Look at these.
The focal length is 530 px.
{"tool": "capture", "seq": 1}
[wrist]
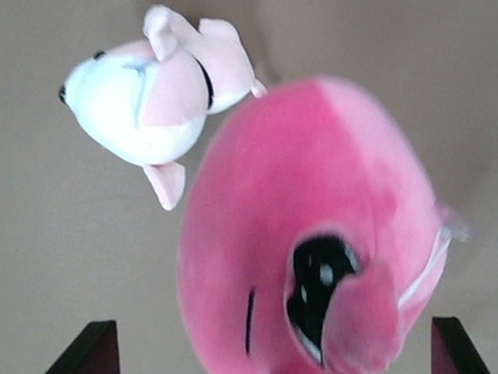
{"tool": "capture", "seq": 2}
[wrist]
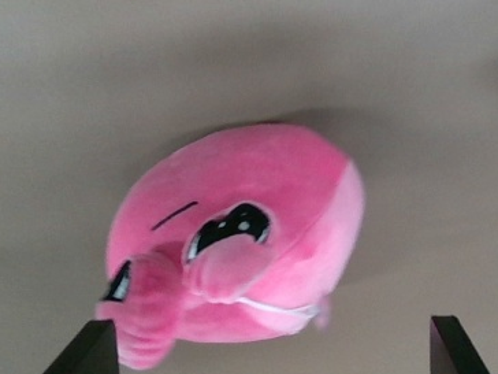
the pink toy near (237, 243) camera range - 258 millimetres
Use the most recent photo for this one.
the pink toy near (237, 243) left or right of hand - Left
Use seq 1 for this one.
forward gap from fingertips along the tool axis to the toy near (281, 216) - 43 millimetres
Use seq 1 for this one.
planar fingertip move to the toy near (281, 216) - 0 millimetres right; 24 millimetres up
